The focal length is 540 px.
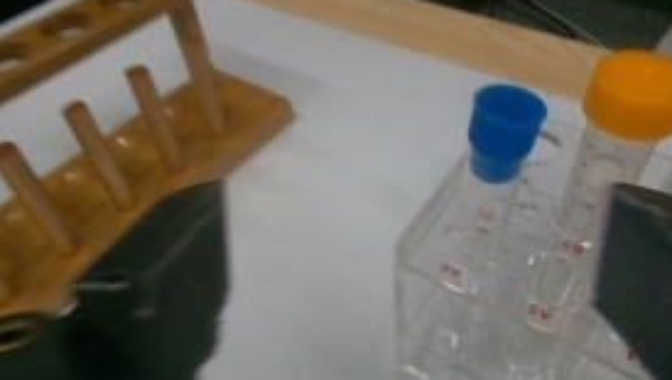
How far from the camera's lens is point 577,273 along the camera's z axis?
0.458ft

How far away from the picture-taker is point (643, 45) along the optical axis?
142.2 cm

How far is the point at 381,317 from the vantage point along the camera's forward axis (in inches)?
8.50

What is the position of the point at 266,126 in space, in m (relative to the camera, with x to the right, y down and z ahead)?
(-0.038, -0.035, 0.293)

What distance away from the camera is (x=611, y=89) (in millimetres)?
113

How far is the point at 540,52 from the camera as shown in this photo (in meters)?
0.372

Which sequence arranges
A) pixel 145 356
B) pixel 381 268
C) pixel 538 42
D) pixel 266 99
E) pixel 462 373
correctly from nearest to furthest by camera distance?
1. pixel 145 356
2. pixel 462 373
3. pixel 381 268
4. pixel 266 99
5. pixel 538 42

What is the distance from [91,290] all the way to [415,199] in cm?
20.8

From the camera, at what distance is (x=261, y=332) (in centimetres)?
21.7

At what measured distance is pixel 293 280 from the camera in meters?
0.233

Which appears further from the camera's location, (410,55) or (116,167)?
(410,55)

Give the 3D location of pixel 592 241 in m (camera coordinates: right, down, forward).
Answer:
(0.072, 0.014, 0.146)

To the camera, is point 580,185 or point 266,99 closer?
point 580,185

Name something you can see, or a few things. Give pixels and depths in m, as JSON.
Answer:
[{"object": "blue-capped tube", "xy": [501, 143], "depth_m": 0.116}]

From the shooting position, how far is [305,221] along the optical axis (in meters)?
0.256

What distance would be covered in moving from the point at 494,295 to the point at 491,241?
0.67 inches

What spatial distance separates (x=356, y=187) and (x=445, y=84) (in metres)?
0.099

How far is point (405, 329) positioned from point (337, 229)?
85mm
